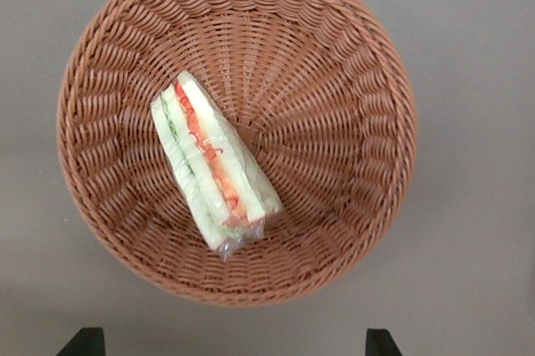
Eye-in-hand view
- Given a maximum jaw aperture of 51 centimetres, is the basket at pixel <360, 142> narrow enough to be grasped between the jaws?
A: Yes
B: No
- A: Yes
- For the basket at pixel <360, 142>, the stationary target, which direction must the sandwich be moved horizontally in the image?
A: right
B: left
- A: right
